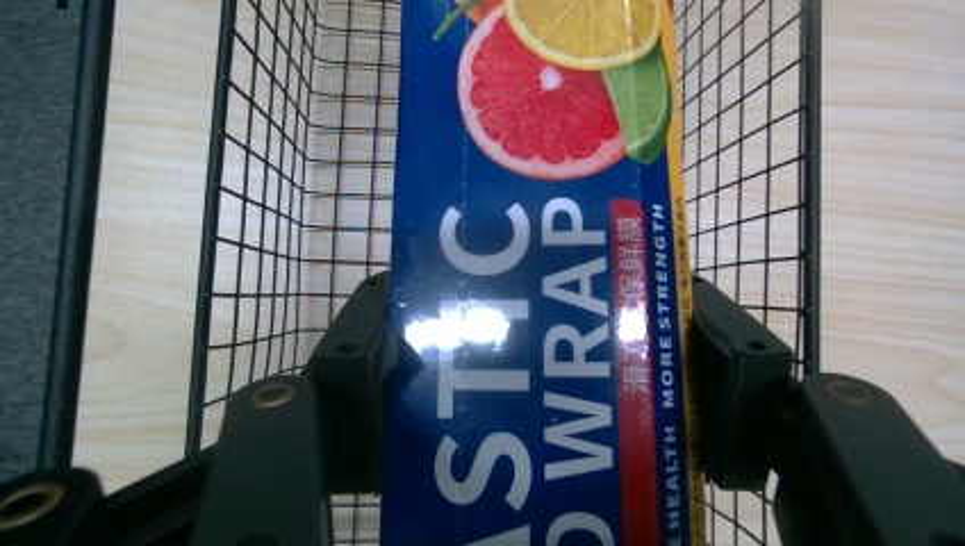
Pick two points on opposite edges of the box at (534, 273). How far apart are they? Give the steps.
Actual span ≈ 4.2 cm
Edges: (392, 273), (688, 273)
Span in the image = 688 - 392 = 296 px
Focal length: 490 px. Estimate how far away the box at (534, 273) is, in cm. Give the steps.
Distance = focal length * actual span / span in the image = 490 * 4.2 / 296 = 7.0 cm
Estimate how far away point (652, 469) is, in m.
0.065
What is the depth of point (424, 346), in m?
0.068
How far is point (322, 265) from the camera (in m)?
0.185
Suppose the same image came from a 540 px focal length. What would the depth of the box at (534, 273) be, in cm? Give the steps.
Distance = focal length * actual span / span in the image = 540 * 4.2 / 296 = 7.7 cm
